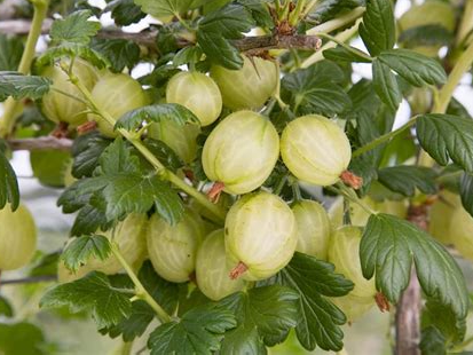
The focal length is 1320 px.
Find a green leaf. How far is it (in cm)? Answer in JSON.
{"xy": [121, 189], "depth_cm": 33.7}
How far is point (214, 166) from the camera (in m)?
0.342
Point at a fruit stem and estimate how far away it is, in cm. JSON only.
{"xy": [149, 154], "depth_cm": 35.2}
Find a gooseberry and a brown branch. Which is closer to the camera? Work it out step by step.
Gooseberry: pixel (260, 235), depth ~ 34.0 cm
Brown branch: pixel (41, 143), depth ~ 46.8 cm
Depths: 34.0 < 46.8
Closer: gooseberry
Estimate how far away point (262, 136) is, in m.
0.341
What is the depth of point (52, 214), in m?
0.563
